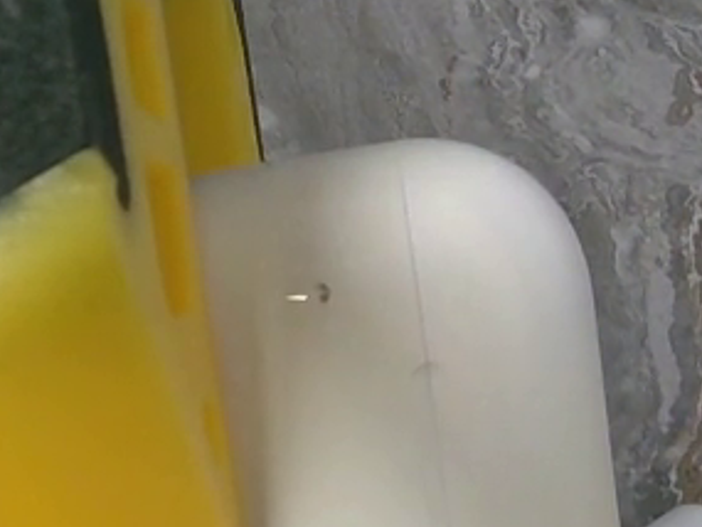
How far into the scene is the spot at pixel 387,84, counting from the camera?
Close to 40.2 centimetres.
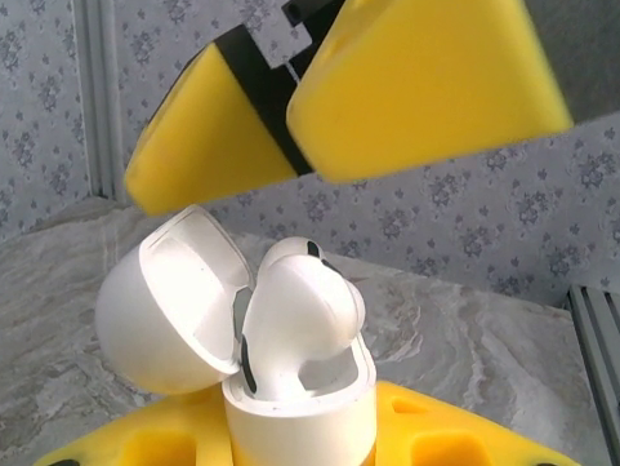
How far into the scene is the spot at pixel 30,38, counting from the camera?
Close to 64.2 centimetres.
